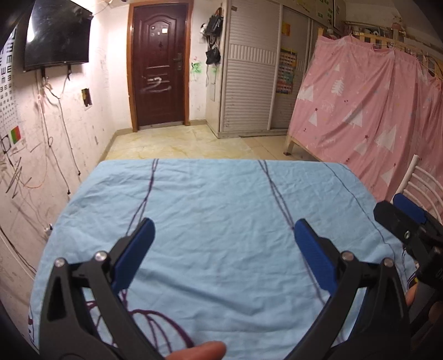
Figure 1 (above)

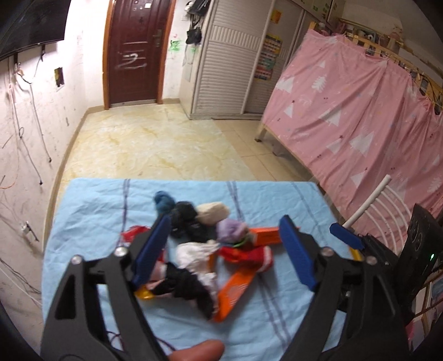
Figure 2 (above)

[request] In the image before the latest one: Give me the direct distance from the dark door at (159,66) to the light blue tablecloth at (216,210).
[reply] 2.49 metres
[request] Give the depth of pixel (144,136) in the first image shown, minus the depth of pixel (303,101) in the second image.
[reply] 0.77 metres
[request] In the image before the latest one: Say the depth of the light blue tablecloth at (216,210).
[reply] 0.23 metres
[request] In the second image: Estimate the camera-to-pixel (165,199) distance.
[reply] 0.25 metres
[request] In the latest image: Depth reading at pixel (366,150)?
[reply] 0.97 metres
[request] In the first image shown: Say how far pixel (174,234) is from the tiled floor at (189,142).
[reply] 2.00 metres
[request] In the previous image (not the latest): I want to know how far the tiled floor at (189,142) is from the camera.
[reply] 2.09 metres
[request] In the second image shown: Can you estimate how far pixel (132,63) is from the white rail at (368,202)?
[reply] 2.71 metres
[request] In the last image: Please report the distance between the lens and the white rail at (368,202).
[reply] 0.51 metres
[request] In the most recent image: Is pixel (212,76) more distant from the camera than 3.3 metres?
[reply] no
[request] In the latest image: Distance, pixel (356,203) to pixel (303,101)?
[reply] 1.04 metres
